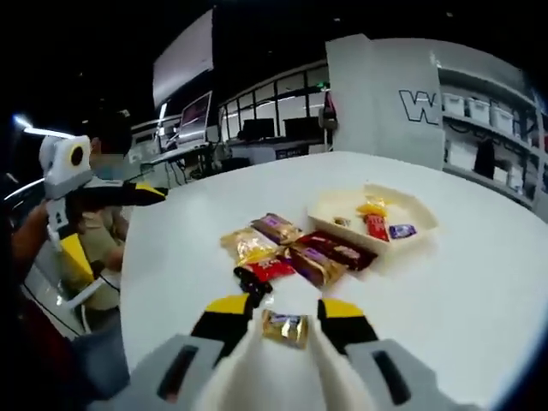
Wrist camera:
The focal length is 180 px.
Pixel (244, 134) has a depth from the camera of 104.5 in.
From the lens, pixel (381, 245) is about 6.6 in away.
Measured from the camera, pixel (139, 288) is 6.0 in away.
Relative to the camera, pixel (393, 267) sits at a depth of 6.8 in.
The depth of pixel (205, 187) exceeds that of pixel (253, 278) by 13.9 in.
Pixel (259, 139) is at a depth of 107.5 in.
